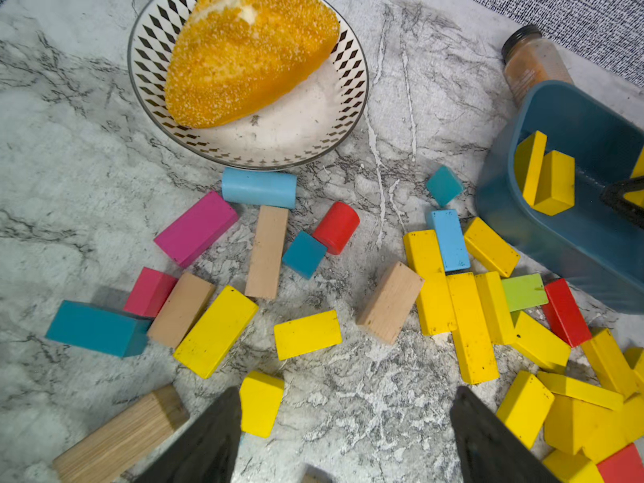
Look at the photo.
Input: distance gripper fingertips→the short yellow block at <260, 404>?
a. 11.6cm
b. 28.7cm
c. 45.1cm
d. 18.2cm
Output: a.
